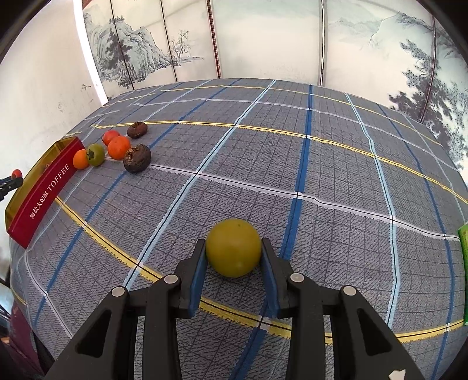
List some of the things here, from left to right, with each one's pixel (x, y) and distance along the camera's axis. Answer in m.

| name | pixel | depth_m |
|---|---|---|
| orange fruit | [109, 135] | 0.255 |
| orange fruit | [117, 147] | 0.216 |
| dark brown dried fruit | [137, 158] | 0.194 |
| dark brown dried fruit | [138, 129] | 0.262 |

